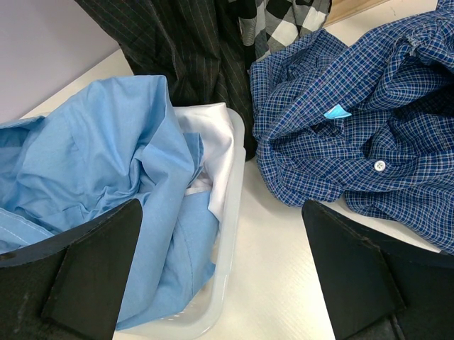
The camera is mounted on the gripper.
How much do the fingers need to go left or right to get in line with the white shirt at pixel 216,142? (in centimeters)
That's 1.2 cm to the left.

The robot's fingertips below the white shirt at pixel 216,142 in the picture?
Yes.

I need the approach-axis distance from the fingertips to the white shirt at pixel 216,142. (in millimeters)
149 mm more.

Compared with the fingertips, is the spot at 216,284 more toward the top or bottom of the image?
The spot at 216,284 is nearer the bottom of the image than the fingertips.

